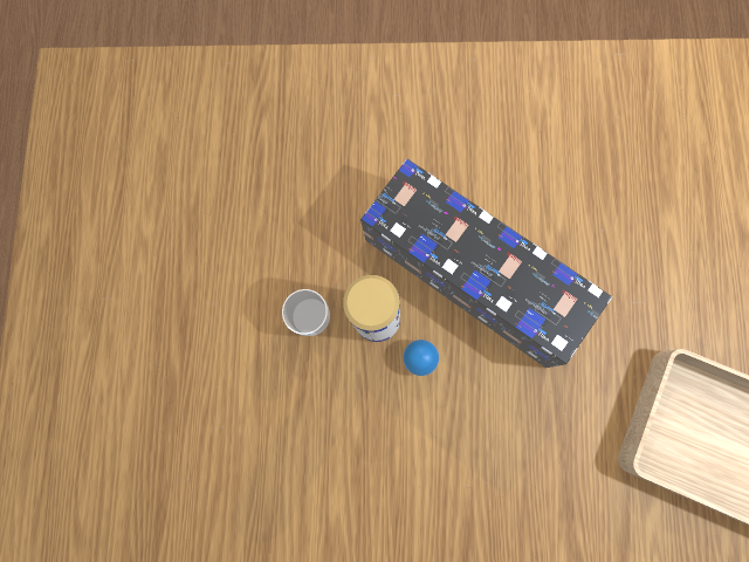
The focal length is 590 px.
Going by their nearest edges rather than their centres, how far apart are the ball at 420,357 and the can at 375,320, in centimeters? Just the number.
2.1

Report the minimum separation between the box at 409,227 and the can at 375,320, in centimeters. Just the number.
4.1

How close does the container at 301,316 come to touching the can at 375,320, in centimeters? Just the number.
2.5

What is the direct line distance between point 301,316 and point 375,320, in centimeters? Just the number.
15.9

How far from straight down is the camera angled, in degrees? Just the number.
11

